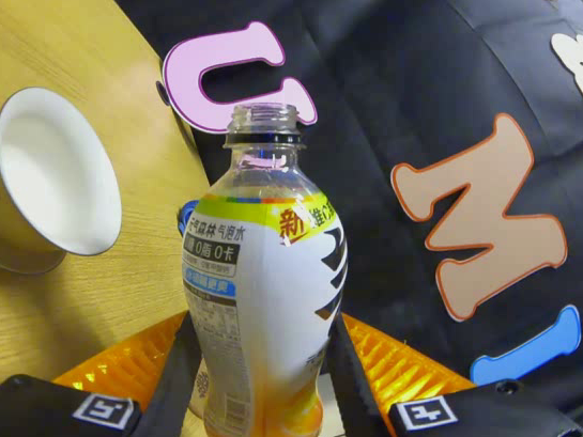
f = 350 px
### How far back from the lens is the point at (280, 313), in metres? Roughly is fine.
0.10 m

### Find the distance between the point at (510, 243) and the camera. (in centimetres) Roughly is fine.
58 cm

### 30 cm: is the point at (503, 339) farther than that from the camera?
Yep

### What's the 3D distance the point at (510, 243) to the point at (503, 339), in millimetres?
228 mm

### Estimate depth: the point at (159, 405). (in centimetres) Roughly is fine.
7 cm

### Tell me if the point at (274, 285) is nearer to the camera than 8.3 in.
Yep

